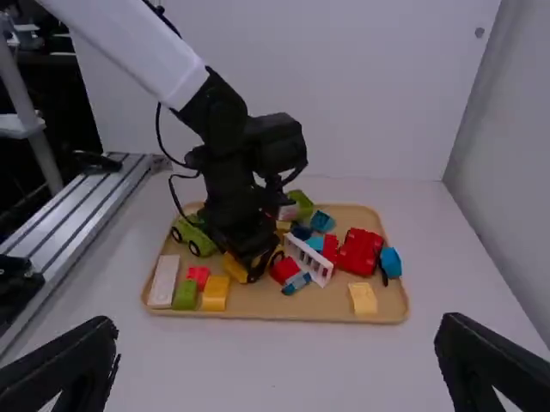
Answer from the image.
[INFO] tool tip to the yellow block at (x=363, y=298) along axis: 30cm.
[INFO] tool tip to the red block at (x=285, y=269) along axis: 34cm.
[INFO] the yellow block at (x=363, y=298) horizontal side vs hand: Right.
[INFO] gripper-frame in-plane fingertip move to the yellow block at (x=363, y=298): Right by 12cm and down by 24cm.
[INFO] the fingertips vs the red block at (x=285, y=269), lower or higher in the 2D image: Lower.
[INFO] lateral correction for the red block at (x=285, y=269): Right.
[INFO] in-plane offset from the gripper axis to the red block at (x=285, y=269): Right by 1cm and down by 23cm.
